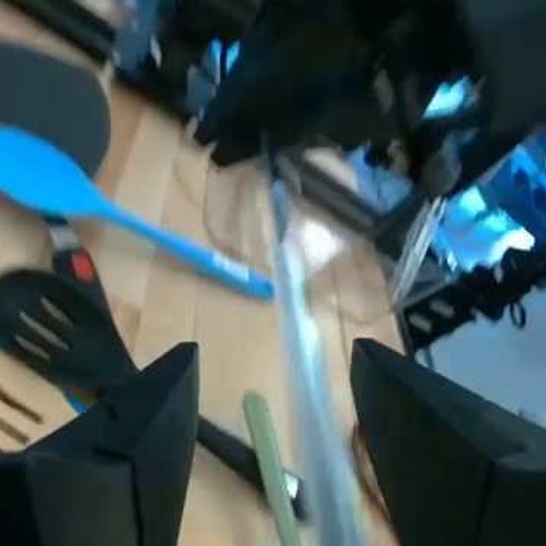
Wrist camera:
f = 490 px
**How much higher or lower than the tool line is the bright blue silicone spoon at (28,169), as seen by the wrist camera?**
up: 0.4 in

**Which way is the bright blue silicone spoon at (28,169) from the gripper, left or right?**
left

**Are my fingertips within 20 in of the black long-handled utensil at (44,310)?**
yes

